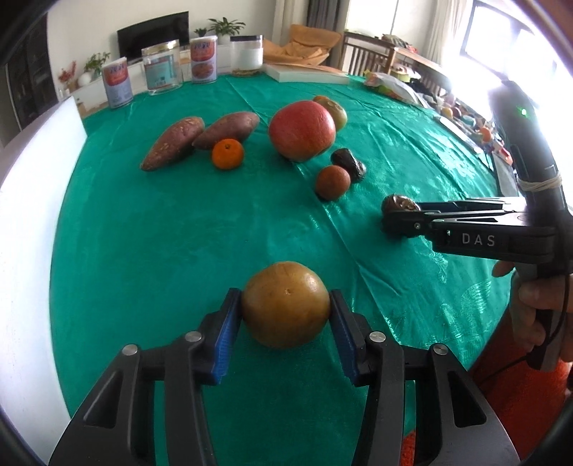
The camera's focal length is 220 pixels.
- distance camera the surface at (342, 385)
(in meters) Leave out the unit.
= 0.112
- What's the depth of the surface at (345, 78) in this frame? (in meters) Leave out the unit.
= 0.462
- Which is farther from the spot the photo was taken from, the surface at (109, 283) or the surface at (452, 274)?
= surface at (452, 274)
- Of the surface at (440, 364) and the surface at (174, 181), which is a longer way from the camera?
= surface at (174, 181)
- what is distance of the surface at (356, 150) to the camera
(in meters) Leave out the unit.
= 0.263
